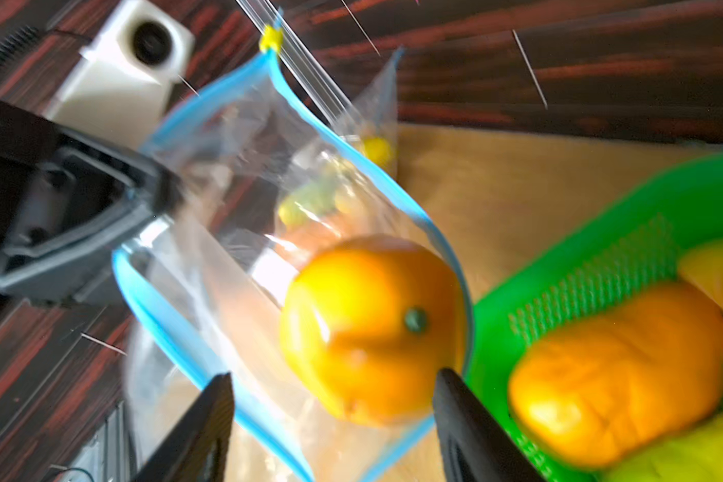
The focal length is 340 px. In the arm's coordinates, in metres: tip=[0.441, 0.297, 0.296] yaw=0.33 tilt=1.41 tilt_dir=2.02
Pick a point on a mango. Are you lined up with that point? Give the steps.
Mango: at (369, 325)
Where the gripper would land, going straight down: (383, 430)
Error right in the picture ≈ 0.009 m (as if seen from straight overhead; perspective puts the point's pixel left of the landing spot)
Error up in the picture ≈ 0.021 m
Picture right, in the arm's axes = (cos(yaw), sin(yaw)) = (cos(0.33), sin(0.33)) = (0.946, 0.324)
Picture up, in the arm's axes = (-sin(yaw), cos(yaw)) = (-0.324, 0.946)
Move = error right × picture right + error up × picture up = 0.009 × (0.946, 0.324) + 0.021 × (-0.324, 0.946) = (0.002, 0.023) m
Goal = tip + move = (0.441, 0.297) + (0.002, 0.023) = (0.443, 0.320) m
Length of the move = √(0.002² + 0.023²) = 0.023 m
Lined up (within 0.02 m)? 0.023 ≥ 0.02, so no
